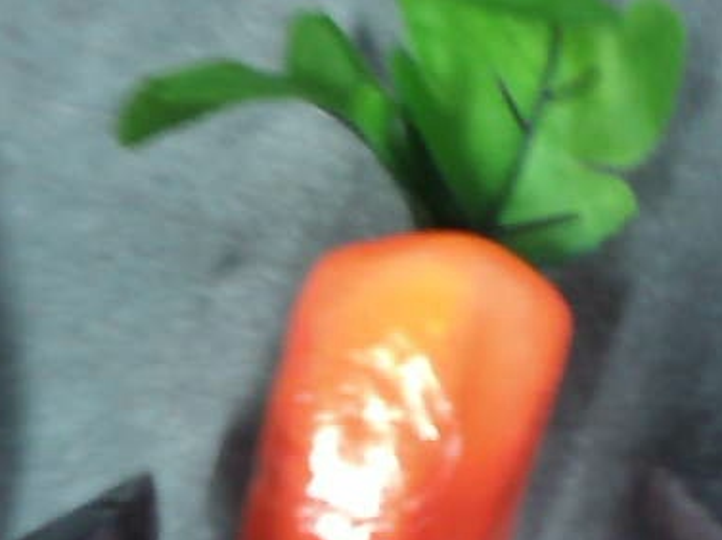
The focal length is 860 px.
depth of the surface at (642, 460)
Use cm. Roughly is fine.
The surface at (642, 460) sits about 13 cm away.
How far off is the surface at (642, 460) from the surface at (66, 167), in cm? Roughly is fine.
About 12 cm.
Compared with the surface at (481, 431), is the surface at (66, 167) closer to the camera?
no
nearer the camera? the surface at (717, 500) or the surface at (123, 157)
The surface at (717, 500) is nearer.
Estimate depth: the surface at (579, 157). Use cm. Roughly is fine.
It's 12 cm away.
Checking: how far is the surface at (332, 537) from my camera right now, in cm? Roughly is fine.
10 cm from the camera.
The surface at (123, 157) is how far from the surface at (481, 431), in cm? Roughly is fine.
Just about 9 cm.
